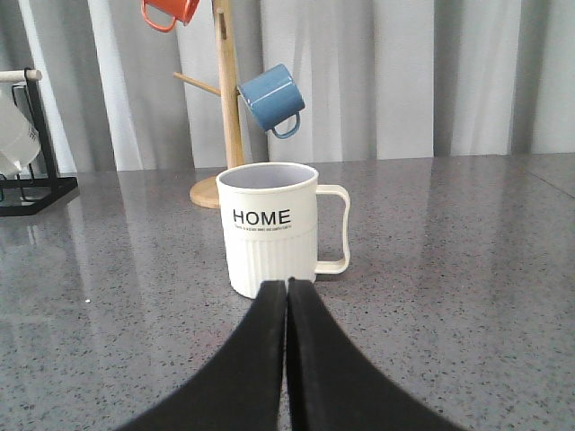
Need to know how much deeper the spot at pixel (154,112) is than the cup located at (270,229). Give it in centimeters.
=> 43.4 cm
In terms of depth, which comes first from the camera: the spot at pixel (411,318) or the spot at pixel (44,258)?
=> the spot at pixel (411,318)
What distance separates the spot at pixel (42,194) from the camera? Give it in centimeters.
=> 64.5 cm
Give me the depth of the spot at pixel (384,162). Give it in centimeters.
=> 73.7 cm
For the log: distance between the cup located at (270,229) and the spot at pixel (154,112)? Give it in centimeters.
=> 51.6 cm
